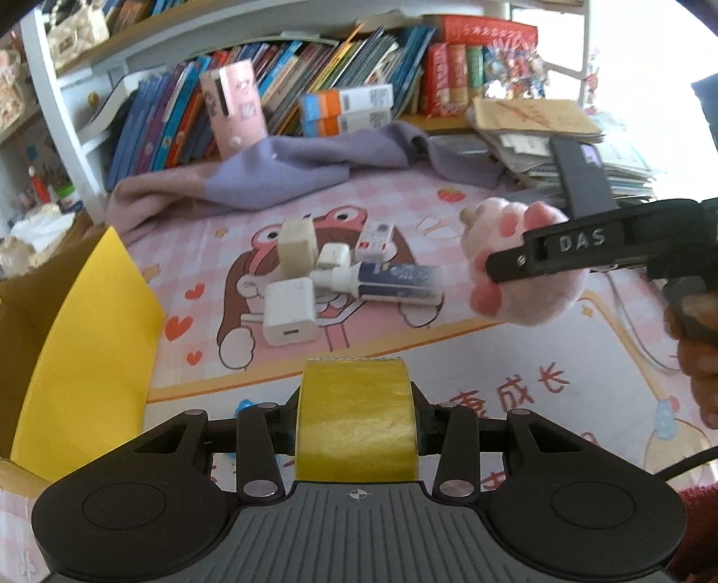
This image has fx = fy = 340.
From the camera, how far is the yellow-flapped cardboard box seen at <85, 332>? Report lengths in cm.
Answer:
around 18.1 centimetres
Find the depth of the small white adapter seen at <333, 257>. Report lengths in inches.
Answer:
around 11.9 inches
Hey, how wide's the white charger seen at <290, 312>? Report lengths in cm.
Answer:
around 4.4 centimetres
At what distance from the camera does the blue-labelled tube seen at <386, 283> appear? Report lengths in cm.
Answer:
around 27.2 centimetres
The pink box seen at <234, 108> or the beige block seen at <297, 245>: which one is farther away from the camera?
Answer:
the pink box
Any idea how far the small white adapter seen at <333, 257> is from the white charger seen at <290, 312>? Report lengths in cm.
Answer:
around 7.1 centimetres
